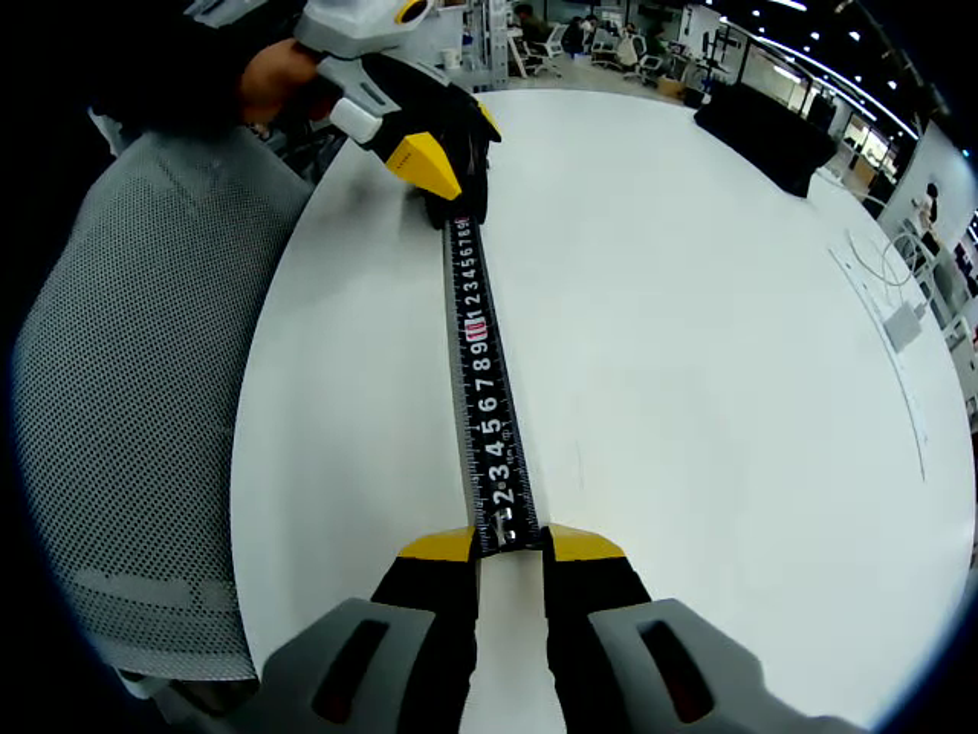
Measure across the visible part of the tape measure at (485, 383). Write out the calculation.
Real size ≈ 2.6 cm
Opposite edges: (453, 390), (508, 379)
Size in pixels = √((508 − 453)² + (390 − 379)²) = 56 px
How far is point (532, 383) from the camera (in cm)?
15.3
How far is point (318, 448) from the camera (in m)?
0.143
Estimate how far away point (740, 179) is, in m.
0.261
